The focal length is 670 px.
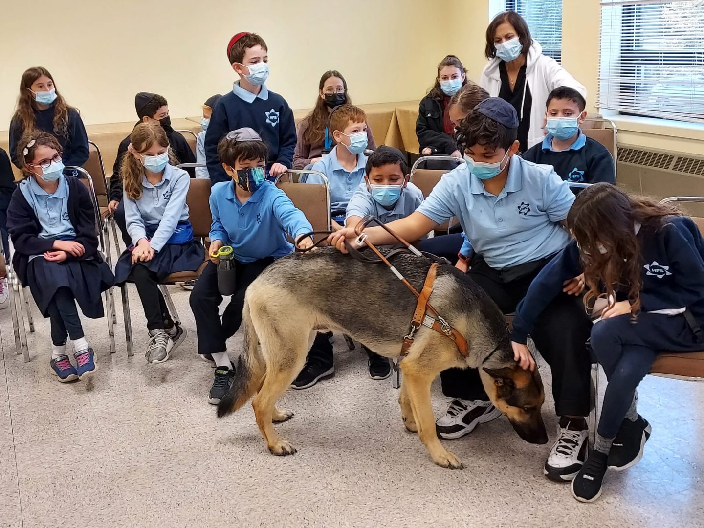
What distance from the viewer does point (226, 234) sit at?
3514mm

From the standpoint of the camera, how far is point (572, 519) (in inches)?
93.7

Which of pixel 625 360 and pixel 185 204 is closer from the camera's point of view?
pixel 625 360

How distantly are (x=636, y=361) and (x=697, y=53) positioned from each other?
362 cm

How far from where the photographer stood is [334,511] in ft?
8.19

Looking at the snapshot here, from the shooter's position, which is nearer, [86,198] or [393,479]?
[393,479]

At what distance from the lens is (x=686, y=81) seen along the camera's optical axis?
515 cm

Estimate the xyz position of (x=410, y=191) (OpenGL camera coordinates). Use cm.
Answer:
(30, 37, -344)

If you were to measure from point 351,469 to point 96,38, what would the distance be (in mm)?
6195

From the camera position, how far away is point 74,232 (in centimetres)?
382

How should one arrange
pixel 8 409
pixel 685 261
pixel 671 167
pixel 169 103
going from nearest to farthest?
pixel 685 261, pixel 8 409, pixel 671 167, pixel 169 103

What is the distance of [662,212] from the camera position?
2338 millimetres

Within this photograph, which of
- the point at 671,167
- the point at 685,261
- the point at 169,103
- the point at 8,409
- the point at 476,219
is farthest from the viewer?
the point at 169,103

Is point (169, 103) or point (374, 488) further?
point (169, 103)

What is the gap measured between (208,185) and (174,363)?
1047 mm

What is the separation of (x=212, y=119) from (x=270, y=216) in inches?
43.1

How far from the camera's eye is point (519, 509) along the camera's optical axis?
246cm

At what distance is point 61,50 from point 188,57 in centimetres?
131

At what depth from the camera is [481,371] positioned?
2.71 metres

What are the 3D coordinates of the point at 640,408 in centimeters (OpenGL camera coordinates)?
(133, -67, -311)

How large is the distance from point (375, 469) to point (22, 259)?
2.27 m

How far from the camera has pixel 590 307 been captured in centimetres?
259

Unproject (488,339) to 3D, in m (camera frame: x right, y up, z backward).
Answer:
(0.53, -0.29, -2.63)
